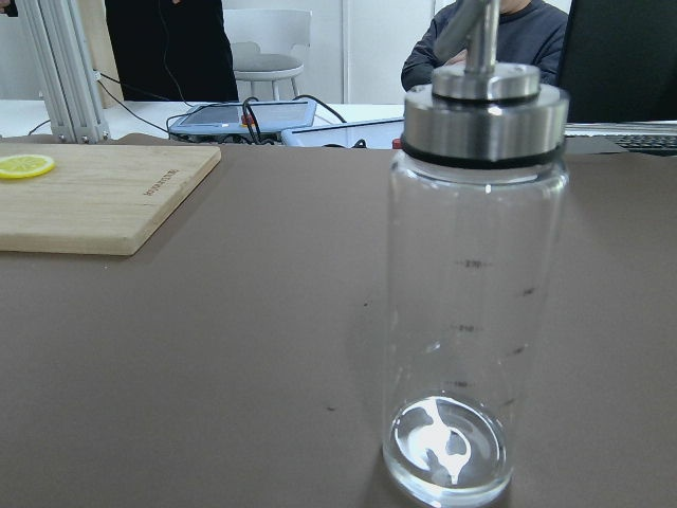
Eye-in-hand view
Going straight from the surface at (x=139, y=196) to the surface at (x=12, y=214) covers 4 in.
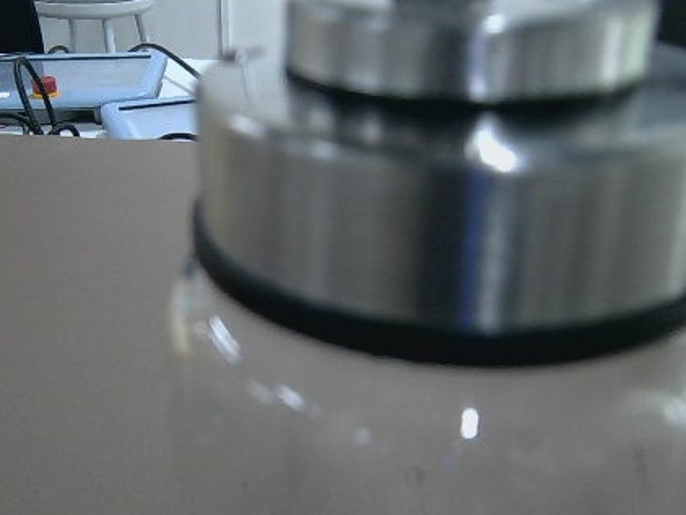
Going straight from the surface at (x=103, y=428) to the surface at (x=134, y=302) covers 4 in.
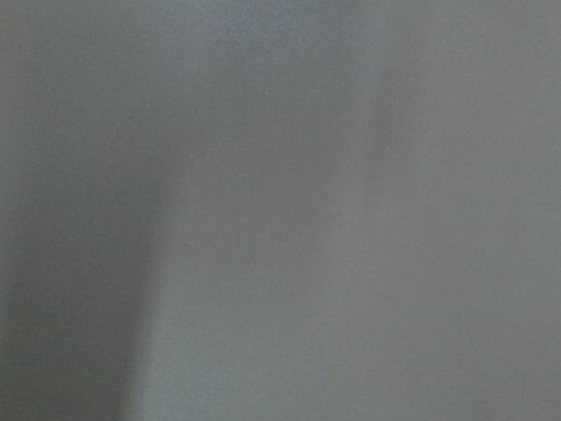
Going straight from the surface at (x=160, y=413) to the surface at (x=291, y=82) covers 10 in.
